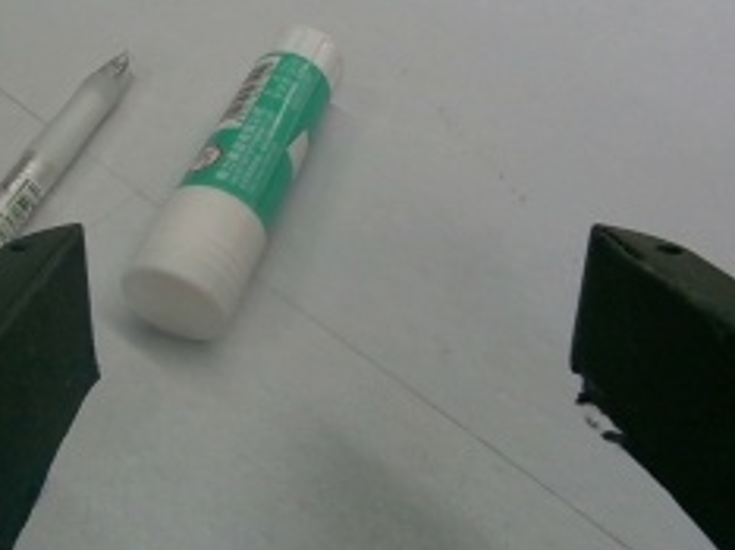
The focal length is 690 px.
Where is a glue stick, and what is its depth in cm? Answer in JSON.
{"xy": [196, 259], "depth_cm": 14.7}
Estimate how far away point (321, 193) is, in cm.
19.3
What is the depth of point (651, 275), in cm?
8.1
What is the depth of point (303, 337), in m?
0.164
